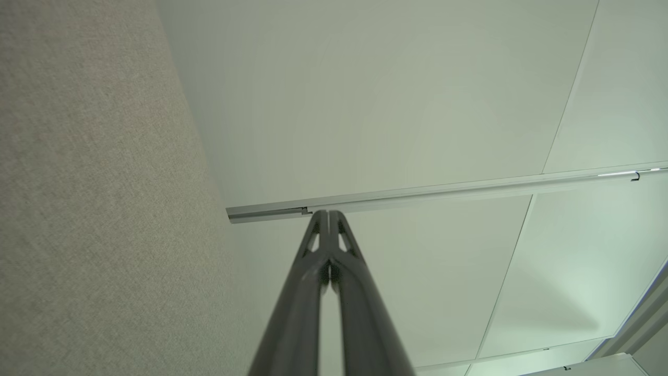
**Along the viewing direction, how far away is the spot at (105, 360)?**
16.8 centimetres, roughly.

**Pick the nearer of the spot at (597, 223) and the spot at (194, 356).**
It looks like the spot at (194, 356) is nearer.

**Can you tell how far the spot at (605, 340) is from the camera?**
Roughly 131.1 centimetres.

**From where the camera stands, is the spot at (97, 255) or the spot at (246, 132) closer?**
The spot at (97, 255), I think.

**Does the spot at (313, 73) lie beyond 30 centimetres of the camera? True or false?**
true

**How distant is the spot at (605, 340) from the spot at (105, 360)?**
The distance is about 212.0 centimetres.

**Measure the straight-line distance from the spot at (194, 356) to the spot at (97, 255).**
About 17.0 centimetres apart.

